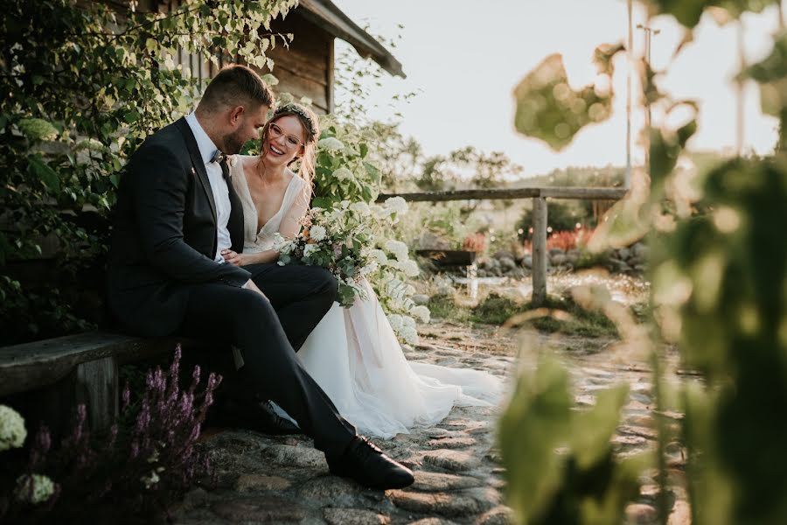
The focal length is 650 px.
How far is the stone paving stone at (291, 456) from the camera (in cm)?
269.1
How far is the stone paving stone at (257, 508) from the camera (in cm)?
210.9
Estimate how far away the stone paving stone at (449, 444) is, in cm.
300.2
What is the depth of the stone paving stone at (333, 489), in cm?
233.2
